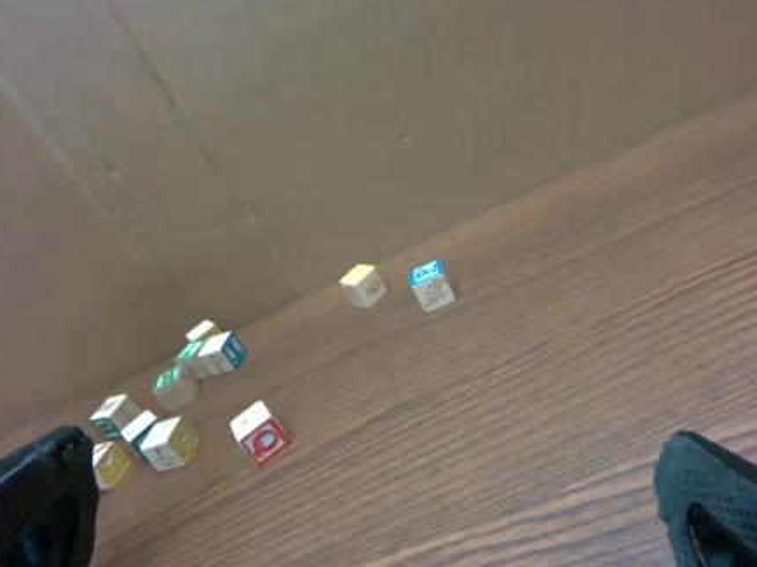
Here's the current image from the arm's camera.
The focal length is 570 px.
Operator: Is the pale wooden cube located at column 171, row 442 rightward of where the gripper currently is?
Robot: no
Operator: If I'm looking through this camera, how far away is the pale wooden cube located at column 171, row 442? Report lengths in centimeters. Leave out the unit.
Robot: 46.8
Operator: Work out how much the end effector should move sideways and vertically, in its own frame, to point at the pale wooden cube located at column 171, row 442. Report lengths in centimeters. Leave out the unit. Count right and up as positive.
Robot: (-18.3, -26.8)
